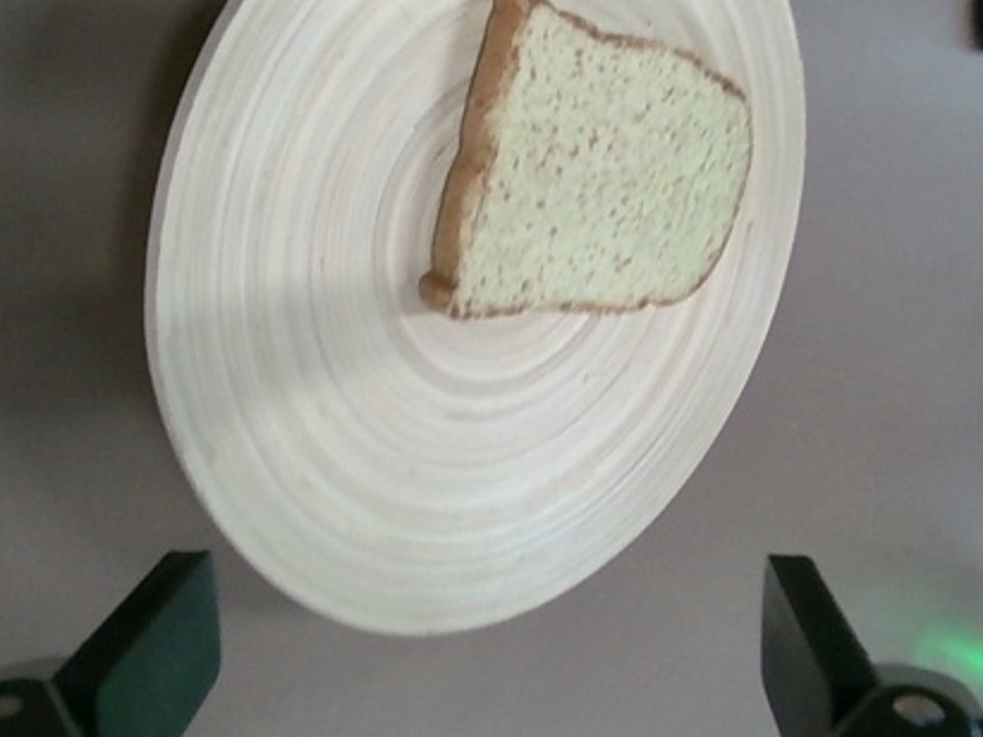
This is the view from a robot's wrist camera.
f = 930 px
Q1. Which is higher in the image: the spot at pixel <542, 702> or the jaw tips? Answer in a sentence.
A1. The jaw tips are higher in the image.

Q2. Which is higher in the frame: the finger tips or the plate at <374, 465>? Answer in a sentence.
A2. The plate at <374, 465> is higher in the frame.

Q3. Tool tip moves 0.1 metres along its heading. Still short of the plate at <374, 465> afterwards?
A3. Yes

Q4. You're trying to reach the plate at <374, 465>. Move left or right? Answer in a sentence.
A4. From the hand's current position, the plate at <374, 465> is to the left.

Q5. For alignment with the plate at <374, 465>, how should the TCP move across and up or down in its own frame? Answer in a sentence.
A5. To line the gripper up with the plate at <374, 465> in its own frame, it should move 0.052 metres left and 0.026 metres down.

